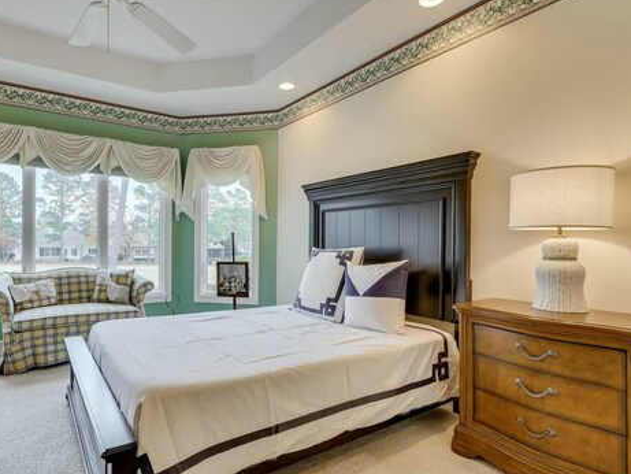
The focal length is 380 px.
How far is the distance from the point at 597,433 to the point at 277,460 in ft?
4.49

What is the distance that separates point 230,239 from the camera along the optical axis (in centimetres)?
465

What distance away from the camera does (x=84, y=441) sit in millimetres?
1827

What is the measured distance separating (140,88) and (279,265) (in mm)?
2391

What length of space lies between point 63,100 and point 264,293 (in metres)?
3.10

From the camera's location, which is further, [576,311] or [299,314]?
[299,314]

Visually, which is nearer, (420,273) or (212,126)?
(420,273)

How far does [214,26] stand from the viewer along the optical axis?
3236mm

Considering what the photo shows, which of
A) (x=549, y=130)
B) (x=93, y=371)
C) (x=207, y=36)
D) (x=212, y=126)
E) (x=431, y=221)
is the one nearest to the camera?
(x=93, y=371)

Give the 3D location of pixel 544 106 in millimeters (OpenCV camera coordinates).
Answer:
(1313, -756, 2399)

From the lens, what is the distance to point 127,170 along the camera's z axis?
4.26 meters

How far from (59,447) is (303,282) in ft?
6.43

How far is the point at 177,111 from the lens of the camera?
14.7 ft

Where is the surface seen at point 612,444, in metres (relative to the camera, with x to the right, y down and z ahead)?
(1.20, 0.85, 1.66)

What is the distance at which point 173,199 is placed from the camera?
4.58 m

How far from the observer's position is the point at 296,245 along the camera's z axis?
417cm

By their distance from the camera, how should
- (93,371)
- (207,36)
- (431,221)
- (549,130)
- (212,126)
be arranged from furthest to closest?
1. (212,126)
2. (207,36)
3. (431,221)
4. (549,130)
5. (93,371)

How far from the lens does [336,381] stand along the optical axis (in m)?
1.85

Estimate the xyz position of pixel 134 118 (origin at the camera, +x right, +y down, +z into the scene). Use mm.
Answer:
(-2187, -1421, 4407)

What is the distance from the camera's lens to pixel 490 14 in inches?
104

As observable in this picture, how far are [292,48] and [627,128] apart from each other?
2.32 meters

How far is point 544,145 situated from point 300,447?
2.15 m

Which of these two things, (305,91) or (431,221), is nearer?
(431,221)
